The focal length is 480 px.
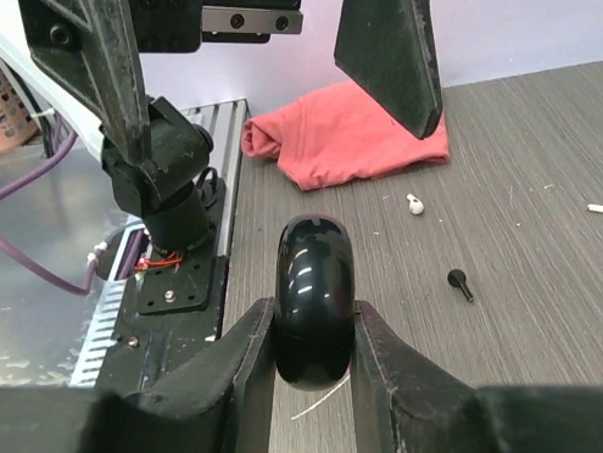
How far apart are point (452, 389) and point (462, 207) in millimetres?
431

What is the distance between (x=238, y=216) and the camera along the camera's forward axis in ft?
1.779

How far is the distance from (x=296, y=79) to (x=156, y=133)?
1.179 feet

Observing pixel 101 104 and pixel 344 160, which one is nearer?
pixel 101 104

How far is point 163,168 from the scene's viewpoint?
415 millimetres

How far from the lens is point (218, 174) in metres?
0.608

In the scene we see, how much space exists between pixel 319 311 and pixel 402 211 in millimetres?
396

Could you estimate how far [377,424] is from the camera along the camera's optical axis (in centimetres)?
7.0

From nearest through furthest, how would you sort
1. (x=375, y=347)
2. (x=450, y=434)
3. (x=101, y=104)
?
(x=450, y=434)
(x=375, y=347)
(x=101, y=104)

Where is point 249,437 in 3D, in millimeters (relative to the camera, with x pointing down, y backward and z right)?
(40, -89, -10)

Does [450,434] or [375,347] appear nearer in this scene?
[450,434]

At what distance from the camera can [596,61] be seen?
70.5 centimetres

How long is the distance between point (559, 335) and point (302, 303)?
0.319m

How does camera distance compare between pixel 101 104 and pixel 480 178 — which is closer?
pixel 101 104

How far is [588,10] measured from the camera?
0.660 m

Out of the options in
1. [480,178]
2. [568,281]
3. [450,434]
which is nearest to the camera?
[450,434]

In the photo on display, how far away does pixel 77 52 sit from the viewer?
166mm

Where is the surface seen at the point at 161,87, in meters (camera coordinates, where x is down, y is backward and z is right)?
(-0.210, -0.741, -0.211)

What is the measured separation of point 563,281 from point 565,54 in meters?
0.462

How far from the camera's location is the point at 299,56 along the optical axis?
0.707m

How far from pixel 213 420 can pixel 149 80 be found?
2.449 feet

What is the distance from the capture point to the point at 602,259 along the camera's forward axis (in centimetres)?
39.9

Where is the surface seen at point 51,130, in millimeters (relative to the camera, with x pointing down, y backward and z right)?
(-143, -739, -375)
